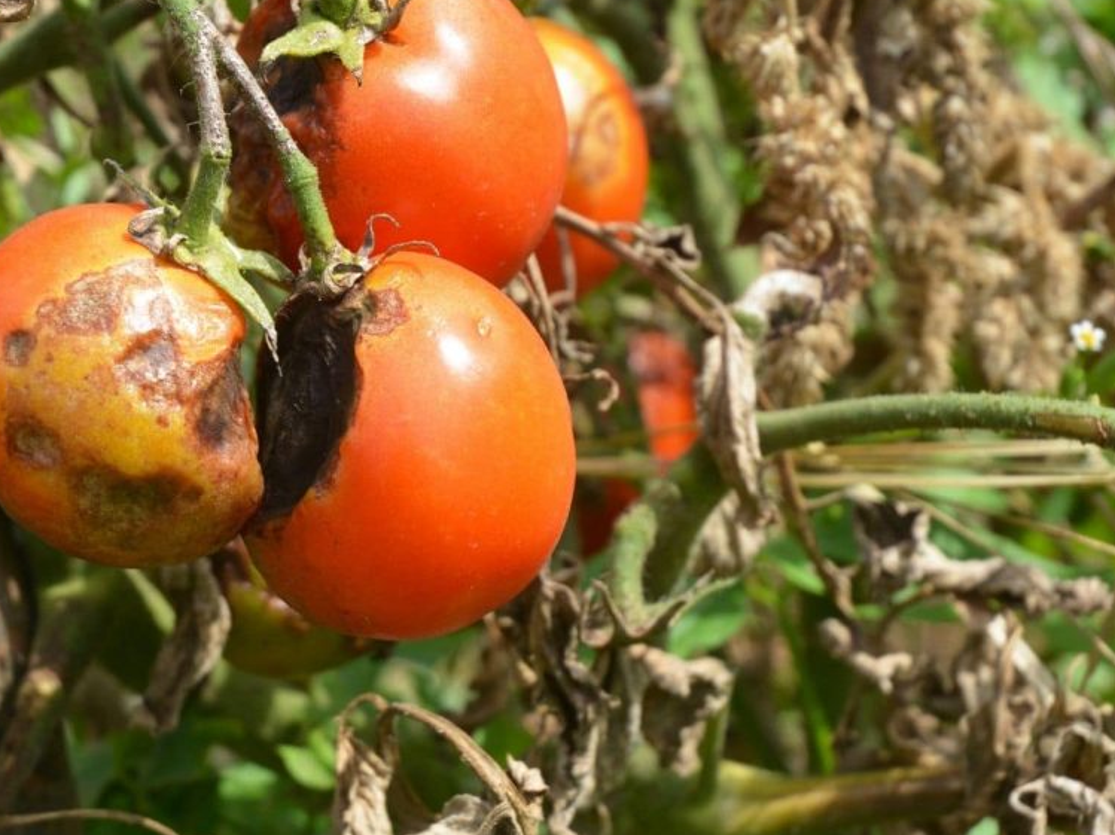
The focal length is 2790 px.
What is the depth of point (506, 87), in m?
0.489
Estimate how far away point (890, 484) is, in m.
0.619
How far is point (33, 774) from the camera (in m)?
0.574
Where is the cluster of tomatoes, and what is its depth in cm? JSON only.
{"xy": [360, 360], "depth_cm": 46.3}
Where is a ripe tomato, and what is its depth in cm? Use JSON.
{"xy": [411, 451], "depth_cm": 45.9}
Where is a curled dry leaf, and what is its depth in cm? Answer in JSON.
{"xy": [960, 579], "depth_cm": 59.8}
